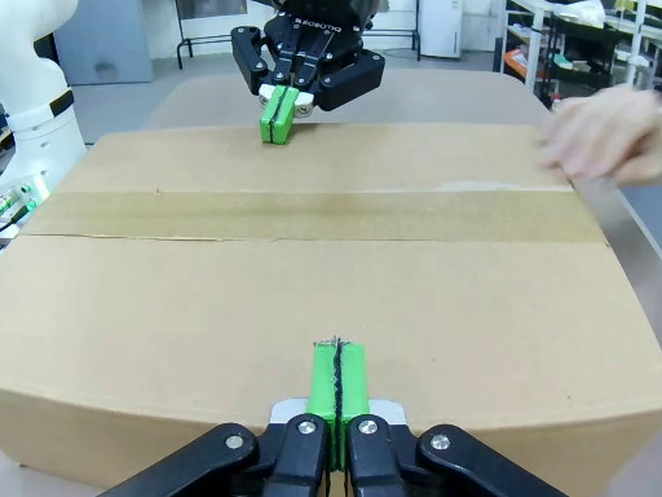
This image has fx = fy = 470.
Looking at this photo, what's the depth of point 352,34 in cm? Number only.
34.2

Now determine: point 291,412 or point 261,426, which is farther from the camera?
point 261,426

depth from camera for point 363,441
(in cm) Number only.
9.9

Camera distance of point 97,215 in cm? Number only.
25.5

Find the distance between point 406,331 and the camera. (in cm) Number only.
18.3

How much is the distance from point 291,412 to point 352,34 in cm? Number only.
31.0

please estimate depth for point 449,368
(in cm) Number only.
16.8

